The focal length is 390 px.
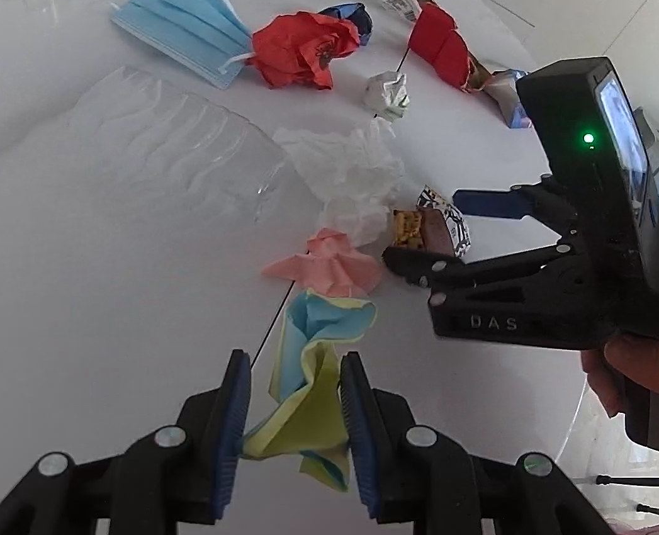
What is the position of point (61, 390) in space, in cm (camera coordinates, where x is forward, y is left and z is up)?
(16.0, 13.8, -6.5)

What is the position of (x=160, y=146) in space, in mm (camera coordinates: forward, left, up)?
(229, 110, 80)

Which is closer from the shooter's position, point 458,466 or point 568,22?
point 458,466

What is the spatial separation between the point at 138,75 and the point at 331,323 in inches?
10.02

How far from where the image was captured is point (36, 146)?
20.5 cm

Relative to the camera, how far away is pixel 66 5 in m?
0.27

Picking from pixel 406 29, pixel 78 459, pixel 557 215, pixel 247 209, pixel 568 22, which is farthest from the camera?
pixel 568 22

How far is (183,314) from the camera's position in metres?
0.19

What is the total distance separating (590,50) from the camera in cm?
147.6

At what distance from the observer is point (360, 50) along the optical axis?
0.32m

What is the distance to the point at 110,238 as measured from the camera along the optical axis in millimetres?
198

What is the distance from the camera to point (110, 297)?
7.32 inches

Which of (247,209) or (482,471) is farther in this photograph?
(247,209)

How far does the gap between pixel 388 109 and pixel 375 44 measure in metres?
0.11

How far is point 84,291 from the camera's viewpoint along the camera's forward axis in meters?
0.18

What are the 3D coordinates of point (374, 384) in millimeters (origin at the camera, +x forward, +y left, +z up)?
(207, -26, -65)

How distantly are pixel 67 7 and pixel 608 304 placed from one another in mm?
497

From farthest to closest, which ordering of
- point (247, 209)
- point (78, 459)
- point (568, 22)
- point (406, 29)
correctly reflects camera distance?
point (568, 22) → point (406, 29) → point (247, 209) → point (78, 459)

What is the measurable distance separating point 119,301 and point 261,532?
144 millimetres

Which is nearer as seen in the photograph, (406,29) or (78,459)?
(78,459)

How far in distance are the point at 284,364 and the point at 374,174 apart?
0.458 feet

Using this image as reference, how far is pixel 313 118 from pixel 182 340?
0.18 meters

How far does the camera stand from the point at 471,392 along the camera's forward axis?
0.22 metres
